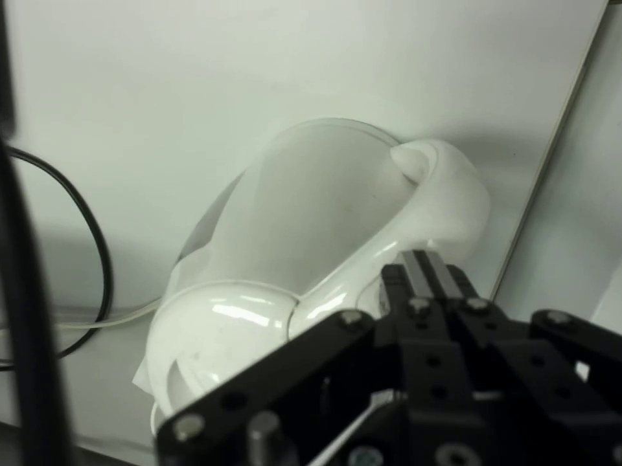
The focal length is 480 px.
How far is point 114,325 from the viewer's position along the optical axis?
0.535m

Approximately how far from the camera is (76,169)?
46.3cm

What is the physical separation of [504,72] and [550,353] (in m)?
0.291

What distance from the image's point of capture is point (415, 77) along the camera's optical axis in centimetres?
35.5

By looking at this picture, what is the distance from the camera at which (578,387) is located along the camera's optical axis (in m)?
0.090

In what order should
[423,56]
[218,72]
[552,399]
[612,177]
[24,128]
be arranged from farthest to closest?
1. [24,128]
2. [218,72]
3. [423,56]
4. [612,177]
5. [552,399]

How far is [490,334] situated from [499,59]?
0.924 feet

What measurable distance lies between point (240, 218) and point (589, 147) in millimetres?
233

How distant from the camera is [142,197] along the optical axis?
0.458m

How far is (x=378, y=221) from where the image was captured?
23.7cm

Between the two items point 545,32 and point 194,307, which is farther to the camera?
point 545,32

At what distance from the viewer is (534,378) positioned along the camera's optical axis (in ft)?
0.302

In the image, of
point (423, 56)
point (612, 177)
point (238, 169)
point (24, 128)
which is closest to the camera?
point (612, 177)

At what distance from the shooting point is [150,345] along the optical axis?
0.215 meters

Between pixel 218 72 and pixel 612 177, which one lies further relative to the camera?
pixel 218 72

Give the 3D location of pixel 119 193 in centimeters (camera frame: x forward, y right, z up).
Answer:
(46.3, -18.3, 3.7)

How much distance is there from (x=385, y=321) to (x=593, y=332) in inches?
2.02

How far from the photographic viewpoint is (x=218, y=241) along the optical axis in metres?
0.220

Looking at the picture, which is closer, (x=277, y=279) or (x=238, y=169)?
(x=277, y=279)

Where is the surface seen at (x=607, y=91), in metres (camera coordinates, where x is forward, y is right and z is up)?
(0.297, 0.190, 0.091)

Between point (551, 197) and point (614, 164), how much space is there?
0.074 metres

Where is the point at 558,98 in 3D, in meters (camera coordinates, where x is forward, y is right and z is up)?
(0.334, 0.178, 0.097)

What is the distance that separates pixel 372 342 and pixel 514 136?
0.290 metres
